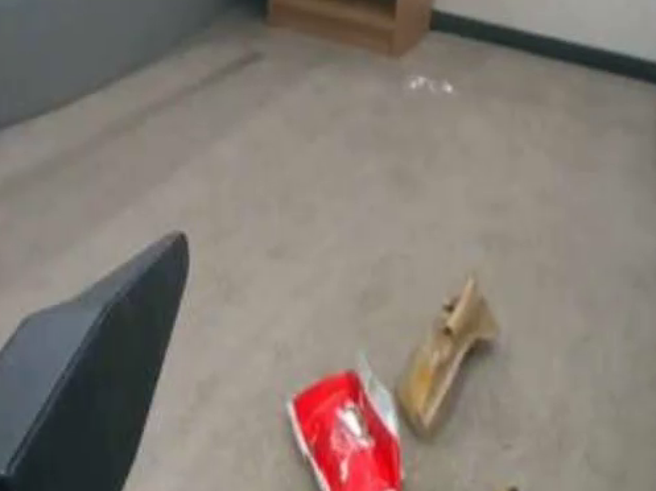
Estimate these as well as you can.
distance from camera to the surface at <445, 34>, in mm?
1940 mm
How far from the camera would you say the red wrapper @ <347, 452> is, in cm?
63.2 cm
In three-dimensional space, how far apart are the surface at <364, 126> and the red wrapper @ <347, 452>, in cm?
79.8 cm
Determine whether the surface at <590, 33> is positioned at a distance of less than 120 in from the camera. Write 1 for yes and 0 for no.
1
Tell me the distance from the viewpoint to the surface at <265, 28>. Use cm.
182.2 cm
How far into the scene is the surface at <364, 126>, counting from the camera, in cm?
135.4 cm
